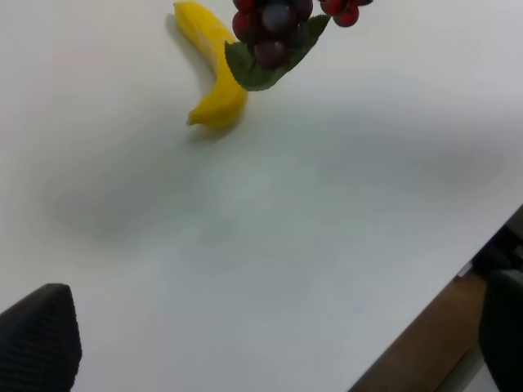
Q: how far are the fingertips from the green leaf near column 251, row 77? 20.7 cm
